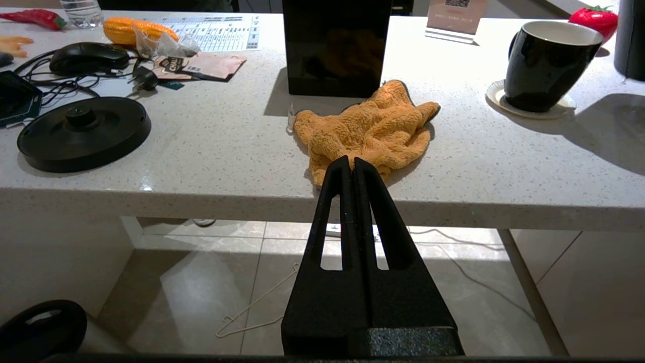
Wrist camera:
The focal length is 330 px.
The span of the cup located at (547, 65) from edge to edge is 3.8 inches.
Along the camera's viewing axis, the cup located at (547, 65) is 16.2 inches out.
